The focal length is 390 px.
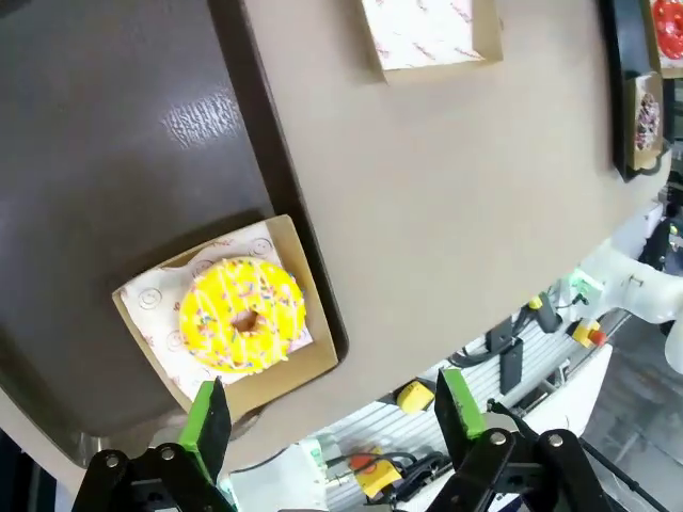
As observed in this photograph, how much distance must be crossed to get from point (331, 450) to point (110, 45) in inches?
25.01

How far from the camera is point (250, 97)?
0.776 feet

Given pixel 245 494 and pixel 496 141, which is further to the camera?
pixel 245 494

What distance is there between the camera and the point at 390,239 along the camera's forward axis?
1.123 ft

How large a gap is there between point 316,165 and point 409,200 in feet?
0.310

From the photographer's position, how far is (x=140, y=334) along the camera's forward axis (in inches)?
9.33

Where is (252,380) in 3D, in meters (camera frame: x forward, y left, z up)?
(0.311, 0.075, -0.101)

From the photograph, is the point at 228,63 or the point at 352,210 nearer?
the point at 228,63

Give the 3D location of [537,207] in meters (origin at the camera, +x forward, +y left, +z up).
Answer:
(0.421, -0.237, 0.064)

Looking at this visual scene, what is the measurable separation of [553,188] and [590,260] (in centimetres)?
45.9

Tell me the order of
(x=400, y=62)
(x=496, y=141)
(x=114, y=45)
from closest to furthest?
1. (x=114, y=45)
2. (x=400, y=62)
3. (x=496, y=141)

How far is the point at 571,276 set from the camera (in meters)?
0.768

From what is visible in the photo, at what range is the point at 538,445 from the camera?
90mm

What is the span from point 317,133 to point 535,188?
0.904 ft

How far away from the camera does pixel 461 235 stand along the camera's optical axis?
0.379 meters

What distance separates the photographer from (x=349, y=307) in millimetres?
352

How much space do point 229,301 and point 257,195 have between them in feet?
0.256

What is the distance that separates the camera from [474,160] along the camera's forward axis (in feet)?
1.152

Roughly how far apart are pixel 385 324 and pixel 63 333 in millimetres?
294

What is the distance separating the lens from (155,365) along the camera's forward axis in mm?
249

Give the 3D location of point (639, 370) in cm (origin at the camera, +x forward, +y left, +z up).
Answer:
(297.1, -304.2, -111.5)

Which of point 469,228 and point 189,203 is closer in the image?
point 189,203

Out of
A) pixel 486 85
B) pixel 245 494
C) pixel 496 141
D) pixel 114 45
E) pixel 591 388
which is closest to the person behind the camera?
pixel 114 45
